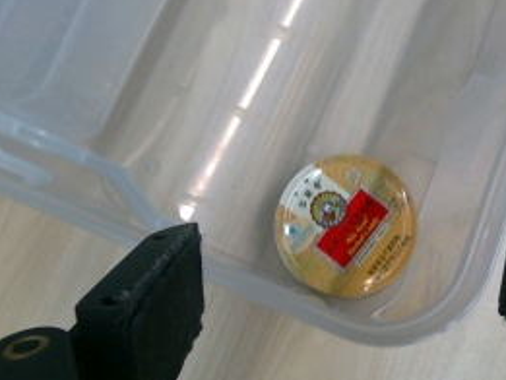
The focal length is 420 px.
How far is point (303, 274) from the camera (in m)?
0.20
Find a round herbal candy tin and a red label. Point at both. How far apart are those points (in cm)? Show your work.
Round herbal candy tin: at (346, 210), depth: about 20.7 cm
Red label: at (342, 239), depth: about 20.5 cm
Offset in the image plane: about 1.4 cm
Depth offset = 20.7 - 20.5 = 0.2 cm
Straight-line distance = sqrt(offset in the image plane^2 + depth offset^2) = sqrt(1.4^2 + 0.2^2) = 1.4 cm
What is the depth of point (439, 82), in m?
0.24
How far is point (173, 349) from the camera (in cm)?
8.1
